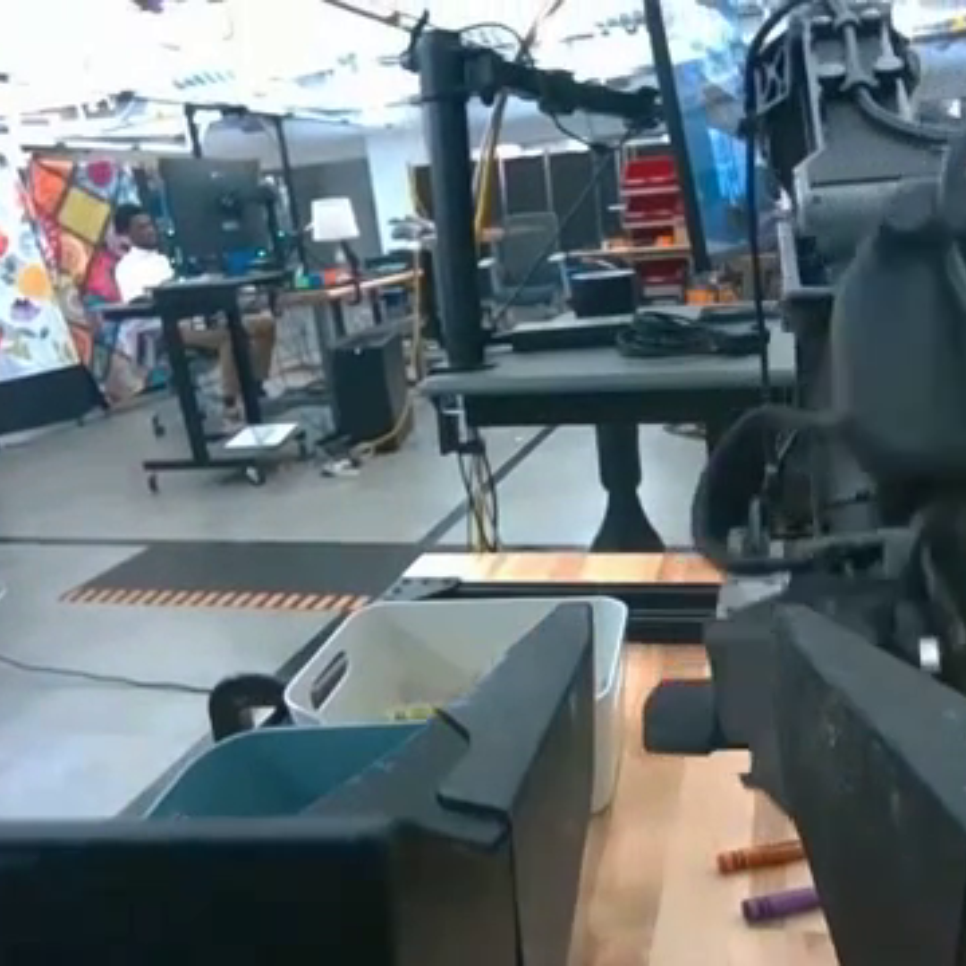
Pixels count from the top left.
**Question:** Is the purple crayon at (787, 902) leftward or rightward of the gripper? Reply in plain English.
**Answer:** Pretty sure it's right.

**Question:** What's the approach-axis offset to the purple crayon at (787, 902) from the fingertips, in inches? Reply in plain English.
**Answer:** Roughly 9.3 inches.

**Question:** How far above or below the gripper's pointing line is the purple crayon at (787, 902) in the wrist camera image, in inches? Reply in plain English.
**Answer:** Move 11.1 inches down.

